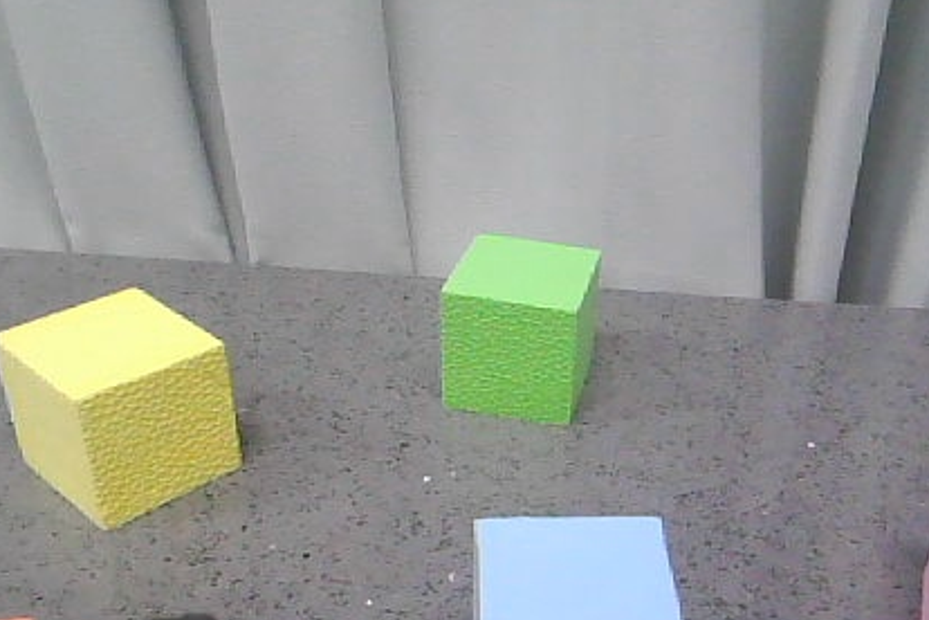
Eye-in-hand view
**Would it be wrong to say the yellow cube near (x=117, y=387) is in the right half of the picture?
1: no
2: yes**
2

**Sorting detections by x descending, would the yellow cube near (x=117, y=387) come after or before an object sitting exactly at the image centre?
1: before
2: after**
2

